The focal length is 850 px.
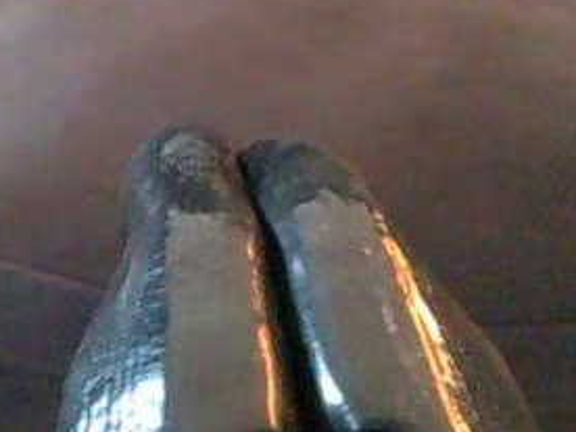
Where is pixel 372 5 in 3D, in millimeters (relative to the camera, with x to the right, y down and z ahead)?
(40, -105, 421)

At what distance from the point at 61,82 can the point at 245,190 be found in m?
0.32

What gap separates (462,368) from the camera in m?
0.06

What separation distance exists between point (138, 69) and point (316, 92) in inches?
3.21

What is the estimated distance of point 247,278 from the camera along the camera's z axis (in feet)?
0.21

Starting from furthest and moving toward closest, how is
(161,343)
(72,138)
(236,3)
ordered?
1. (236,3)
2. (72,138)
3. (161,343)

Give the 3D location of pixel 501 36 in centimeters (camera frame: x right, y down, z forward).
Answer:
(9.9, -8.6, 41.5)

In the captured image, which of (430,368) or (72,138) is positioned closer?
(430,368)

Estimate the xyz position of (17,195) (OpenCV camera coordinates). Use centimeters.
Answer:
(-11.4, -0.9, 34.1)

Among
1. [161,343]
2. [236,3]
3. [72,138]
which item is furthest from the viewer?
[236,3]

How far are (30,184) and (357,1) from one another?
0.619ft

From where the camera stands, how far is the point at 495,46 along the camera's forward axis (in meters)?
0.41

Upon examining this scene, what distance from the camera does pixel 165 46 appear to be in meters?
0.39

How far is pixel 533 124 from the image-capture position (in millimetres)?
383

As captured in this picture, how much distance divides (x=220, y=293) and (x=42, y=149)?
1.011ft

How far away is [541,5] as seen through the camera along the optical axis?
0.44m

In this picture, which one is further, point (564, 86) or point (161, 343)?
point (564, 86)

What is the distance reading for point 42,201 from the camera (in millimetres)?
341

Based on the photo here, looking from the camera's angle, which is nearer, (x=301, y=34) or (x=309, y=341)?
(x=309, y=341)

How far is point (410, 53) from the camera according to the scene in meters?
0.40

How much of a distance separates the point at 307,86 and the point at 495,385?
12.67 inches

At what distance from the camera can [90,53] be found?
38.6 centimetres

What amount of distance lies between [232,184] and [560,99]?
13.60 inches
